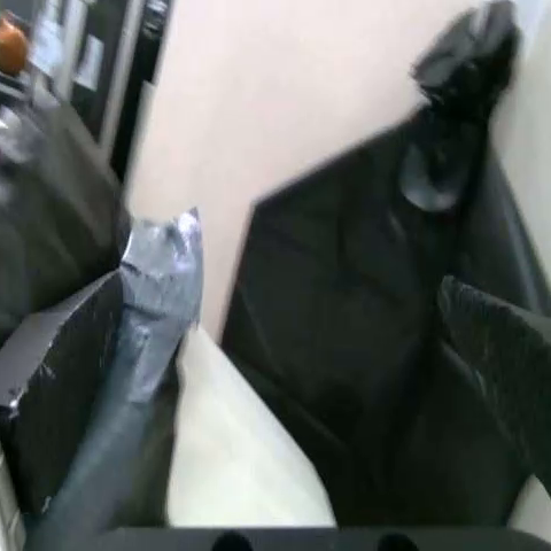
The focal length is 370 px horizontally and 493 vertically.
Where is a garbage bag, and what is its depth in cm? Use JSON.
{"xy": [350, 249], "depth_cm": 35.6}
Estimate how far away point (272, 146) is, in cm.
47.8
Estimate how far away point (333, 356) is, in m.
0.37
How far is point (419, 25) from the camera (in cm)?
34.5
